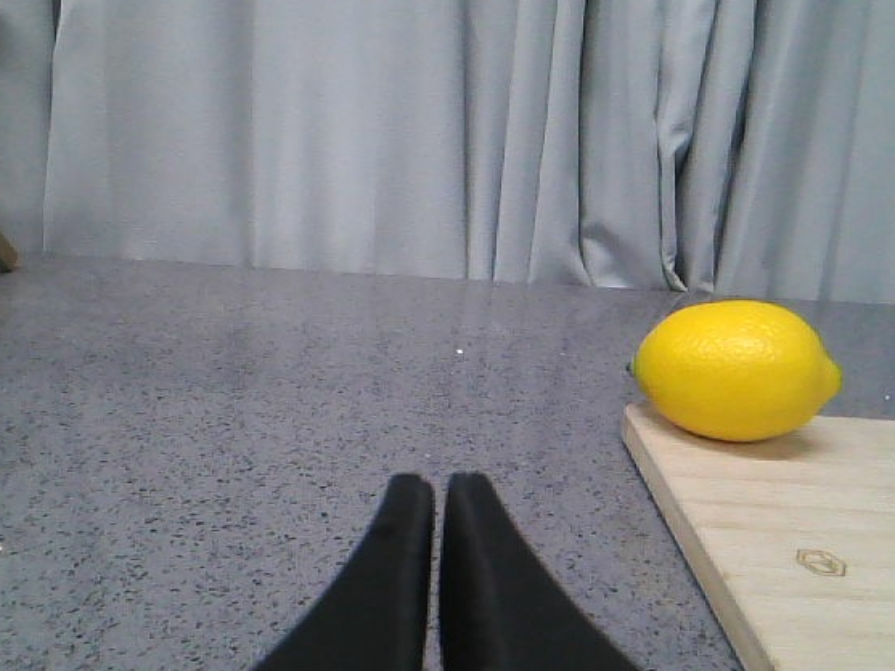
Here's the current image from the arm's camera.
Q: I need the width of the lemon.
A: About 0.072 m across.
